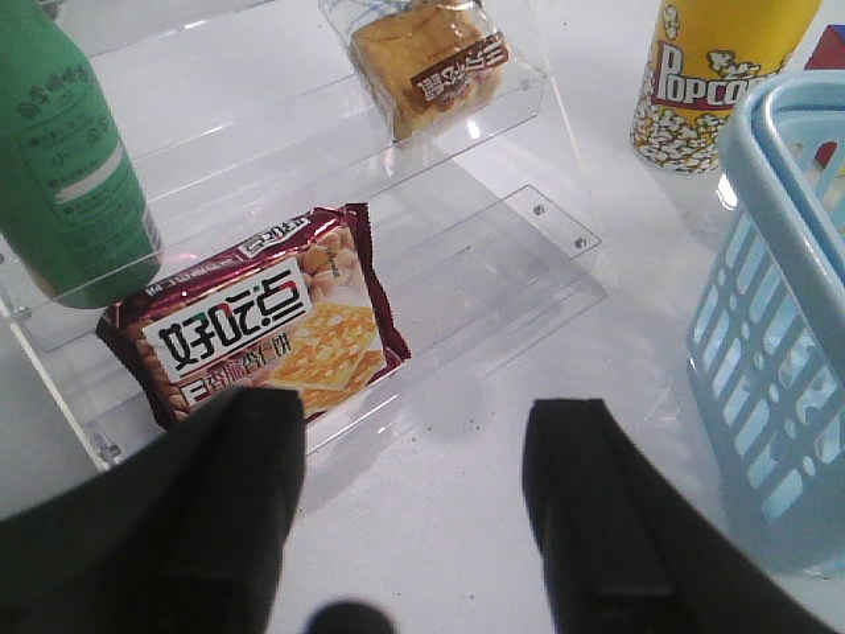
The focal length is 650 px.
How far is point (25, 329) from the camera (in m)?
0.307
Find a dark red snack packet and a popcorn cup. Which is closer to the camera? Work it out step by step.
Dark red snack packet: at (285, 311), depth ≈ 33.9 cm
Popcorn cup: at (714, 46), depth ≈ 47.4 cm
Compare the depths: 33.9 < 47.4
Closer: dark red snack packet
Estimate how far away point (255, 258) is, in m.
0.327
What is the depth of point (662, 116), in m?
0.540
